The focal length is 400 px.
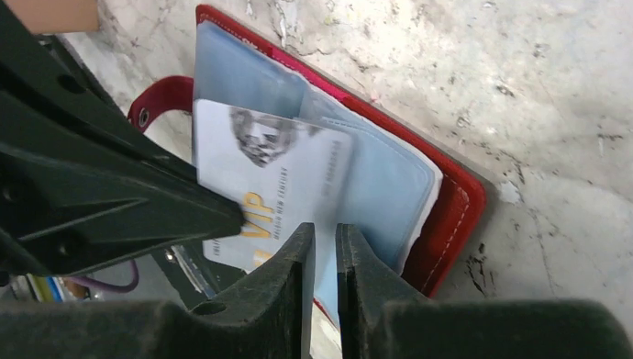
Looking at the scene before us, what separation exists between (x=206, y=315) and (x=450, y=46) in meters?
0.087

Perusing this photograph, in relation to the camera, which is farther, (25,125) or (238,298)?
(25,125)

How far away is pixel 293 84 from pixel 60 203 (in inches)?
3.98

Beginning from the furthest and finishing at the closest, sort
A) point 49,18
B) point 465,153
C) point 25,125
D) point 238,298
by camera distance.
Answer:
point 49,18
point 25,125
point 465,153
point 238,298

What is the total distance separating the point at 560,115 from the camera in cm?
8.8

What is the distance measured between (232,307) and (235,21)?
0.137m

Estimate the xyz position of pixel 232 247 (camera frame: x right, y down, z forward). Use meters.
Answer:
(-0.036, 0.030, 0.177)

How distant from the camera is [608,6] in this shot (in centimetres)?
7.5

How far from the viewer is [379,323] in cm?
3.8

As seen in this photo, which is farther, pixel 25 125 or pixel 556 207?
pixel 25 125

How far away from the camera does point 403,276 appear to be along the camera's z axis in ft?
0.437

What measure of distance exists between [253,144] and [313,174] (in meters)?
0.023

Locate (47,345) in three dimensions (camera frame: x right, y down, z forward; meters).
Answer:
(-0.021, 0.013, 0.033)

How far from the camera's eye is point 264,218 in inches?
6.30

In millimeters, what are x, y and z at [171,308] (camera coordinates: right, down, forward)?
(-12, 11, 35)

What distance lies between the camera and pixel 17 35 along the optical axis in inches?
5.85

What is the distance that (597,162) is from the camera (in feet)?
0.277

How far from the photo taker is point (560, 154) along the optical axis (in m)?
0.090

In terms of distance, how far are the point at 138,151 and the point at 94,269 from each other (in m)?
0.054

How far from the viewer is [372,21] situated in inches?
4.77

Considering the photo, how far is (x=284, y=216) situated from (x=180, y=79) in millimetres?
91

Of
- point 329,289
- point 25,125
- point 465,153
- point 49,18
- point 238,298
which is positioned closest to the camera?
point 238,298

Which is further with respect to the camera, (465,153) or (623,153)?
(465,153)
